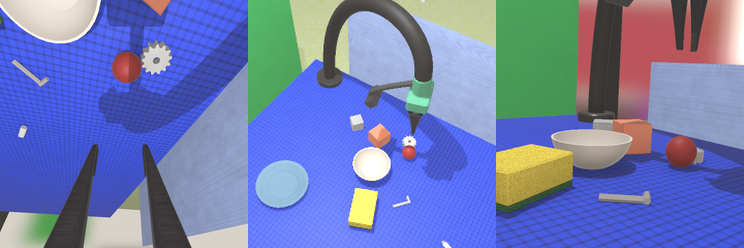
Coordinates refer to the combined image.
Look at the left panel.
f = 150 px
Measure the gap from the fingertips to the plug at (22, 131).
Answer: 0.317 metres
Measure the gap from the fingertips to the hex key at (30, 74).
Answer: 0.213 metres
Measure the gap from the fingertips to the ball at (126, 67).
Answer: 0.117 metres
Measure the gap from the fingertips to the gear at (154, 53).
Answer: 0.149 metres
